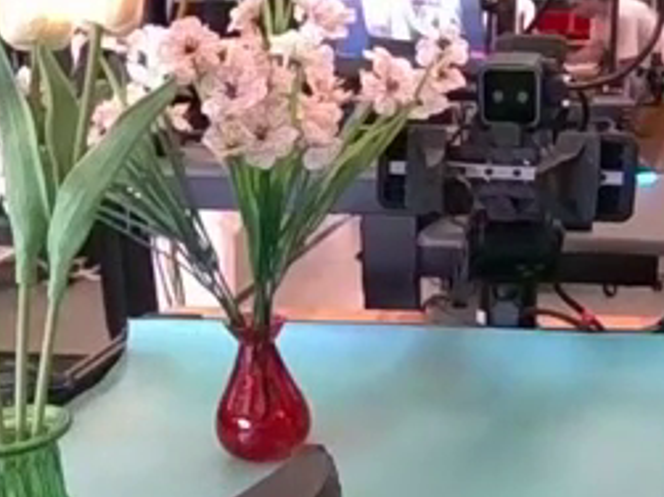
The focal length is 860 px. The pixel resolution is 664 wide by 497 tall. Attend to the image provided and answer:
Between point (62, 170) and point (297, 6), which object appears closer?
point (62, 170)

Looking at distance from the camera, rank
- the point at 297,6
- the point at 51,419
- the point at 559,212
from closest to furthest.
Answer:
the point at 51,419 < the point at 297,6 < the point at 559,212

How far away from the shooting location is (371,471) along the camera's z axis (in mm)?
586

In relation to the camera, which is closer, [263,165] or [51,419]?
[51,419]

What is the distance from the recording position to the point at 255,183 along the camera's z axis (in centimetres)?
51.5

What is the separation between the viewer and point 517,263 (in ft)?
2.549

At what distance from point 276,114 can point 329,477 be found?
39.3cm

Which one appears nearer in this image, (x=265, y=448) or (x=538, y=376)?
(x=265, y=448)

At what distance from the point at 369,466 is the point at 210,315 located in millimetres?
333

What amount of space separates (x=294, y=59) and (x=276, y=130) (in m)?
0.039

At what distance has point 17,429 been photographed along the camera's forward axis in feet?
1.223

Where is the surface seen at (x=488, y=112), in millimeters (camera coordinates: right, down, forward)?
(115, -99, 631)

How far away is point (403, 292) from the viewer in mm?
1140

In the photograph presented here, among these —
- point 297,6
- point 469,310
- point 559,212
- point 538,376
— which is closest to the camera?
point 297,6

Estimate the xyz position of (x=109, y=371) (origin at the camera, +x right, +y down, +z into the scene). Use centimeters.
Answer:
(-20.3, 11.5, 81.6)

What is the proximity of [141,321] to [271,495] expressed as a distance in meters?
0.804

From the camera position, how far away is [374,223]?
113.9 centimetres

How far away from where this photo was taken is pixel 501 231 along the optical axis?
0.764 metres

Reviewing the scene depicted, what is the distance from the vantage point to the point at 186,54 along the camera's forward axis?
1.495 ft

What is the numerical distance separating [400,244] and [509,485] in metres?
0.598

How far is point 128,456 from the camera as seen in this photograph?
0.636 meters

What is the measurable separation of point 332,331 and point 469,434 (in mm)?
231

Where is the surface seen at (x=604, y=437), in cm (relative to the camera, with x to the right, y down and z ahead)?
(20.4, 14.1, 61.2)
